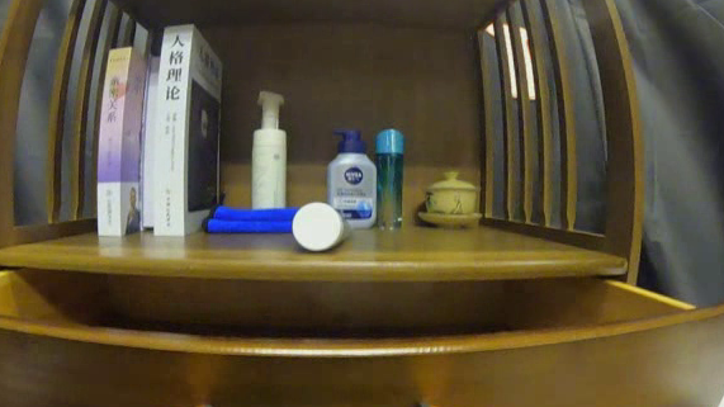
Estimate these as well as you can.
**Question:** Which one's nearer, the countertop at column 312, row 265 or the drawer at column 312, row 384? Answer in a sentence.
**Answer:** For the countertop at column 312, row 265 versus the drawer at column 312, row 384, closer to the camera is the drawer.

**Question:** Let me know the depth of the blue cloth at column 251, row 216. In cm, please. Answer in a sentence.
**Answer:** The blue cloth at column 251, row 216 sits 45.1 cm from the camera.

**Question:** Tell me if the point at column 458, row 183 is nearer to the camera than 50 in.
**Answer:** yes

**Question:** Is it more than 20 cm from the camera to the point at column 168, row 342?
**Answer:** no

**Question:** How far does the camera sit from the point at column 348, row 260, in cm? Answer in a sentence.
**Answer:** The z-distance from the camera to the point at column 348, row 260 is 27.3 cm.

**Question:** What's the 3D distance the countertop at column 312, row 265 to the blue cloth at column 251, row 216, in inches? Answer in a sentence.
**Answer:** In the real scene, the countertop at column 312, row 265 and the blue cloth at column 251, row 216 are separated by 8.4 in, point to point.

